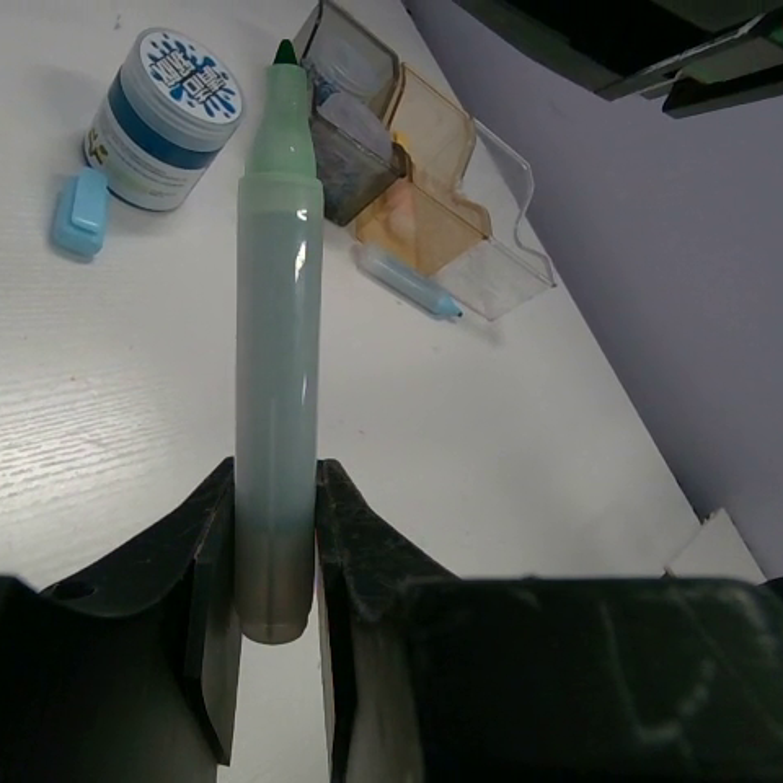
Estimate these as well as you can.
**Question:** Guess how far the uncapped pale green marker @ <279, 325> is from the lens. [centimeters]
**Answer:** 10.3

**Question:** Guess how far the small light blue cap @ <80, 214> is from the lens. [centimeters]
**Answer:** 30.5

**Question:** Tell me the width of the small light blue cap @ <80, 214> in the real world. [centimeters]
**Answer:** 2.6

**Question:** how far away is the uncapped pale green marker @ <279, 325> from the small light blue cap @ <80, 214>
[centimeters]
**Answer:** 24.1

